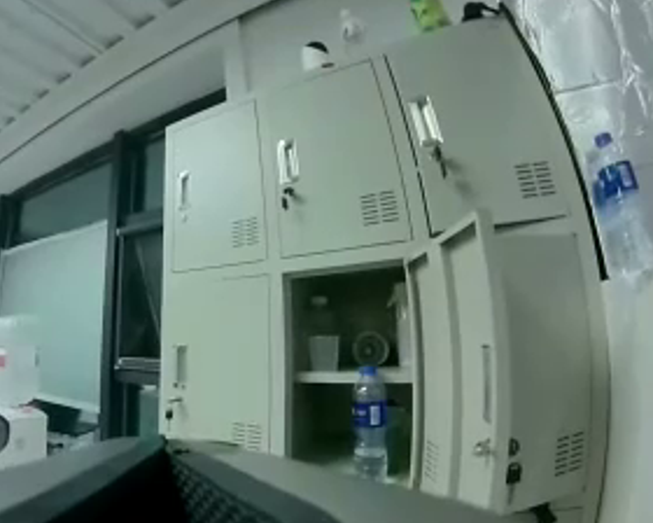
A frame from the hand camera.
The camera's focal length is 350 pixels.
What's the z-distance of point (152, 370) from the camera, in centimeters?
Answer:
approx. 155.7 cm
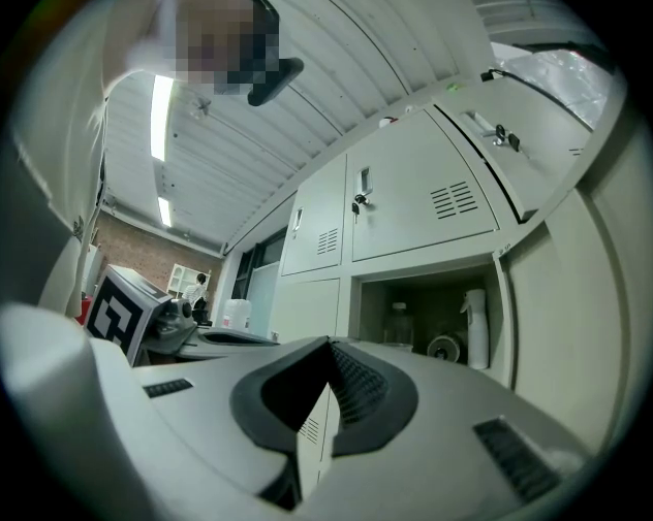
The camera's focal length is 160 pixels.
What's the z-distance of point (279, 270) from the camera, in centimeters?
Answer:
approx. 53.3 cm
